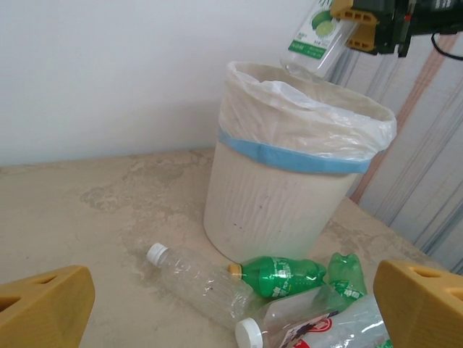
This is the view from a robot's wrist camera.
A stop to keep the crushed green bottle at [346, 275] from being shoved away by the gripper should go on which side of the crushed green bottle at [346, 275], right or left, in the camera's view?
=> right
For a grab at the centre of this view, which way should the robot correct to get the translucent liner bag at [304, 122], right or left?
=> right
